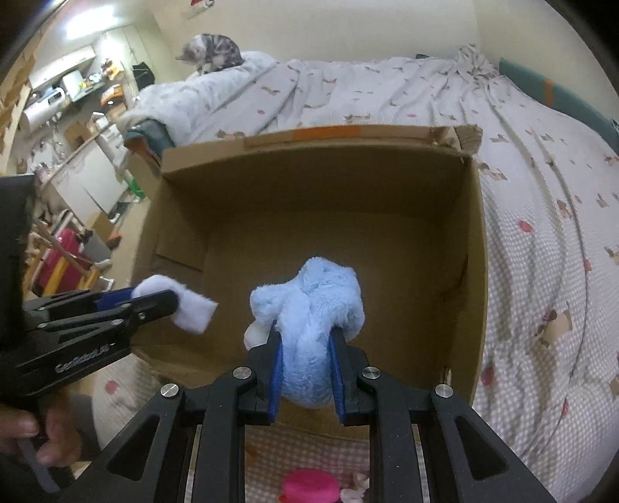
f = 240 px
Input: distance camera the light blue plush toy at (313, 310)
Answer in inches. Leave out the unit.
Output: 4.4
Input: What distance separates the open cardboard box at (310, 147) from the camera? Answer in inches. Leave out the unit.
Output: 6.0
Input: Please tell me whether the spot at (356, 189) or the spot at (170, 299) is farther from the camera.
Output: spot at (356, 189)
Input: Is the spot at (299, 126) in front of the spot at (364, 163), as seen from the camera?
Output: no
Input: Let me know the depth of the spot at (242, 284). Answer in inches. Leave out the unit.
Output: 10.3
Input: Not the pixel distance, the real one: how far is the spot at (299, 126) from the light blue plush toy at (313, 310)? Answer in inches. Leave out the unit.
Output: 23.0
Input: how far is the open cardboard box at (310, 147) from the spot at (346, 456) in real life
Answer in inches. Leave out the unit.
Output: 9.6
